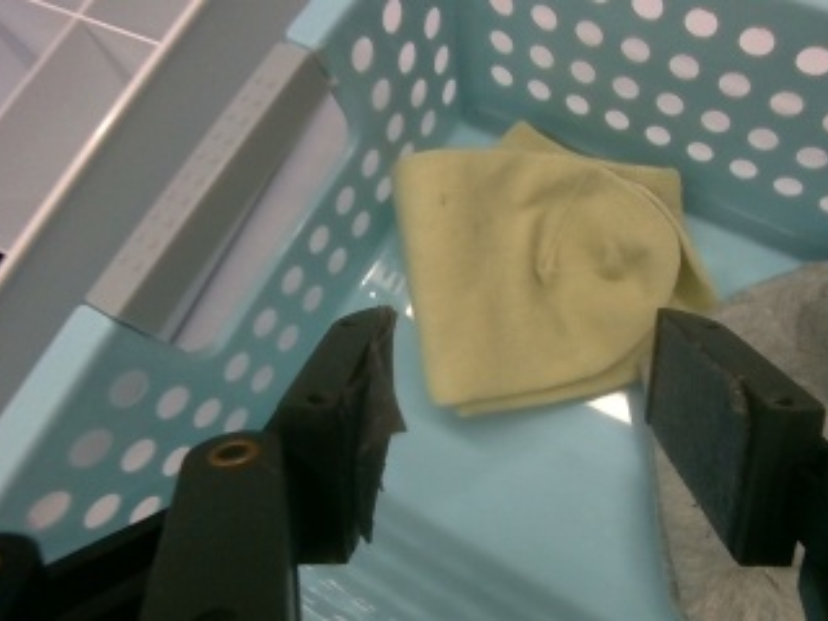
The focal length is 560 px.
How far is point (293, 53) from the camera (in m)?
0.139
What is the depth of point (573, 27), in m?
0.170
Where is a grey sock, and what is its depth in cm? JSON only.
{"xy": [826, 350], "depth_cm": 15.1}
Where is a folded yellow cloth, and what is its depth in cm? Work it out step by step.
Location: (544, 278)
Edges: (411, 286), (685, 235)
Size in pixels = √((685 − 411)² + (286 − 235)²) = 279 px
Actual size ≈ 8.6 cm
Depth = focal length × actual size / size in pixels = 560 × 8.6 / 279 = 17.3 cm
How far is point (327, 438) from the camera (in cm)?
7.2
